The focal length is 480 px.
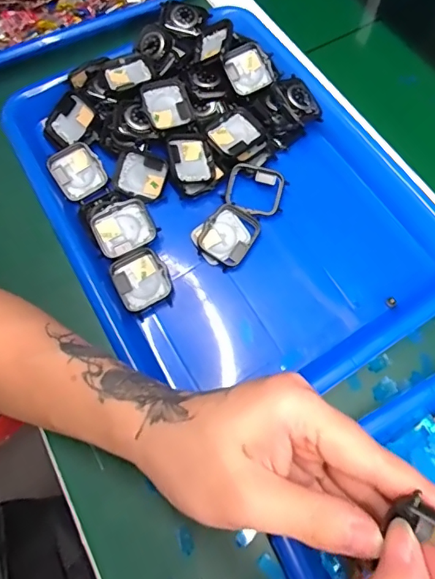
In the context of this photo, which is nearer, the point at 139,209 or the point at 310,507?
the point at 310,507

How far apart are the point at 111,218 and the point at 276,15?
1.14m

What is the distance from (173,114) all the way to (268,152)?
0.09 m

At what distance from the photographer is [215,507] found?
22.6 cm

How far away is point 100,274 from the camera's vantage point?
359 millimetres

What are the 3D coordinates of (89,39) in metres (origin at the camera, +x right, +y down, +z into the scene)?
(-0.124, -0.242, 0.430)

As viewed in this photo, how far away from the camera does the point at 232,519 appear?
0.735 ft

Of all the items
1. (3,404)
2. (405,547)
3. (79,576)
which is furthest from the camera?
(79,576)

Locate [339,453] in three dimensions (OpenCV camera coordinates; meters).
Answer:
(0.051, 0.065, 0.214)

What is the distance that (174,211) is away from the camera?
1.254 feet

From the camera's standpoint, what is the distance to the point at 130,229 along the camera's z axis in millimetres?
366

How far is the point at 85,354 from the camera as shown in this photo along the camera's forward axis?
0.28 meters

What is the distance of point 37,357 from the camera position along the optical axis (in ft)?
0.93

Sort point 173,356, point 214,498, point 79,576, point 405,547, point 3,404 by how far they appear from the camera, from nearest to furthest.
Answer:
point 405,547
point 214,498
point 3,404
point 173,356
point 79,576

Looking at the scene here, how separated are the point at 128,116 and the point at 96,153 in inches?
1.65

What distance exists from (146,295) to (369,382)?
0.547ft

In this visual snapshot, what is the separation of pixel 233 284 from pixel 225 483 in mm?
165

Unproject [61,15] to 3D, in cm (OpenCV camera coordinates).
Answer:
(-15.7, -27.6, 44.3)

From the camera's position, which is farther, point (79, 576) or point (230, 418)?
point (79, 576)

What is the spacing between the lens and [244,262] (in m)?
0.37

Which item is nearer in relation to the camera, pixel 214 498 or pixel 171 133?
pixel 214 498

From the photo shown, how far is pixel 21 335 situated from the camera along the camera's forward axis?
28.9cm

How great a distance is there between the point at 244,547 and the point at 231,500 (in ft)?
0.38
